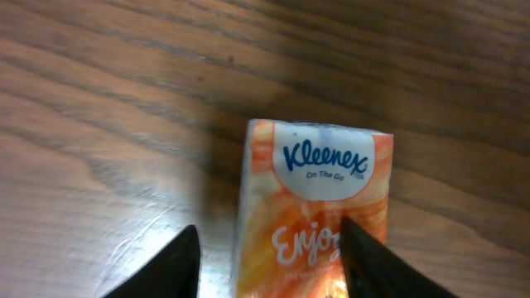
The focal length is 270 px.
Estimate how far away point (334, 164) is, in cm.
8.7
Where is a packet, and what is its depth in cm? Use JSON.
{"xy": [317, 165], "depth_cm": 8.6}
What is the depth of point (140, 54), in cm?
11.0
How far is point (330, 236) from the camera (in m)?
0.090
